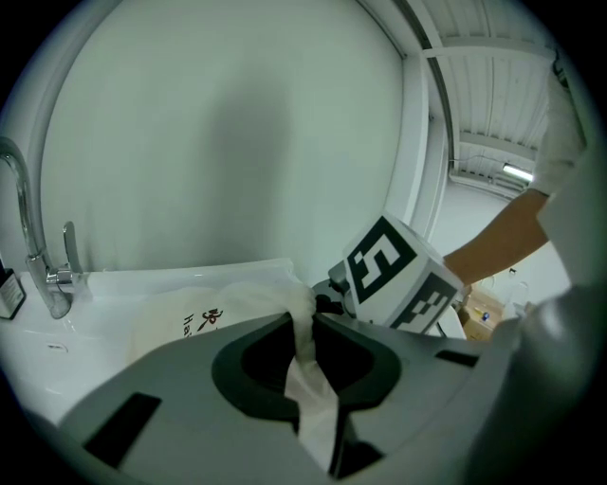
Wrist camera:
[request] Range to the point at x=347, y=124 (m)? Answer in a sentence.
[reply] Seen from the camera, the point at x=347, y=124 lies at a depth of 0.497 m.
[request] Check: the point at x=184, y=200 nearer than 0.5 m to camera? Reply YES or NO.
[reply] YES.
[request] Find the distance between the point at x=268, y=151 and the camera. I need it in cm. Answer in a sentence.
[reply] The estimated depth of the point at x=268, y=151 from the camera is 37.3 cm.
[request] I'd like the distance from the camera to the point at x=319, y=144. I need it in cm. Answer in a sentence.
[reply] The camera is separated from the point at x=319, y=144 by 46.0 cm.
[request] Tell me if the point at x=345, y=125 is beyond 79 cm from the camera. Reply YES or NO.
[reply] NO.
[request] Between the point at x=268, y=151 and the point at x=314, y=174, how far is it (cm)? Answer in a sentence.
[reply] Between the point at x=314, y=174 and the point at x=268, y=151, the distance is 18.9 cm.
